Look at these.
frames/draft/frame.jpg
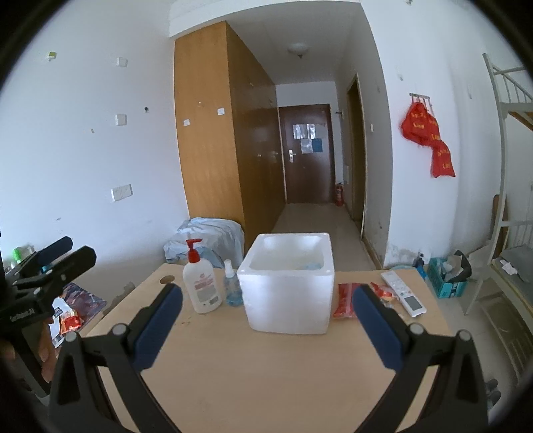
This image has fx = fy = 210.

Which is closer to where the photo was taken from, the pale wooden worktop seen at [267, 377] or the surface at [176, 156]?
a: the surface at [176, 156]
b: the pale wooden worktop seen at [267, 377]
b: the pale wooden worktop seen at [267, 377]
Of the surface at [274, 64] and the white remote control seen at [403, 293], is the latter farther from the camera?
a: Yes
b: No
b: No
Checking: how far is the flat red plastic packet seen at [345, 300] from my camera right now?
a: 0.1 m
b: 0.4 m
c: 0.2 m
b: 0.4 m
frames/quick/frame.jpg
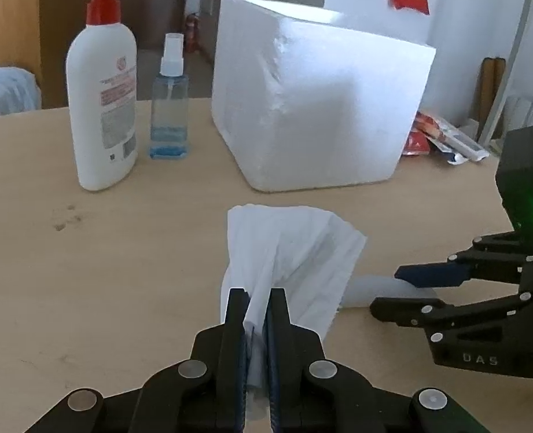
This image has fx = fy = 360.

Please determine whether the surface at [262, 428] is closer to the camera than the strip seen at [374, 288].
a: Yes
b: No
a: Yes
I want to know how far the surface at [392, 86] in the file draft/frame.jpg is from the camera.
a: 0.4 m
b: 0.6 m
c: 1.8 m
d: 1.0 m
d: 1.0 m
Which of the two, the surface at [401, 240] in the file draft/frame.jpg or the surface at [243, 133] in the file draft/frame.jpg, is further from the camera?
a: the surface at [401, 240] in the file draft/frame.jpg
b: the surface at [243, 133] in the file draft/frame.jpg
b: the surface at [243, 133] in the file draft/frame.jpg
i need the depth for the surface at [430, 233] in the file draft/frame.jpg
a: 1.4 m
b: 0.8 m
a: 1.4 m
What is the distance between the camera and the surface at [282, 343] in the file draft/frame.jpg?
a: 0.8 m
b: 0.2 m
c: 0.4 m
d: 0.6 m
c: 0.4 m
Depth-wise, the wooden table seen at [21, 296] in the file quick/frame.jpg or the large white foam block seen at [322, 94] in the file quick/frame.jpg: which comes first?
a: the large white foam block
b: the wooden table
b: the wooden table
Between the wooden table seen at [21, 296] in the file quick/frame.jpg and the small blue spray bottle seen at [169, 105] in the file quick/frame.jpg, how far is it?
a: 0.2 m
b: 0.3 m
a: 0.2 m
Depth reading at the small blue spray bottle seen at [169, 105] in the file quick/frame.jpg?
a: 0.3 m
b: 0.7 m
a: 0.3 m
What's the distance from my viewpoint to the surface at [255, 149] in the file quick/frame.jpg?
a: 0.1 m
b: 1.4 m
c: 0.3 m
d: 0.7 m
c: 0.3 m
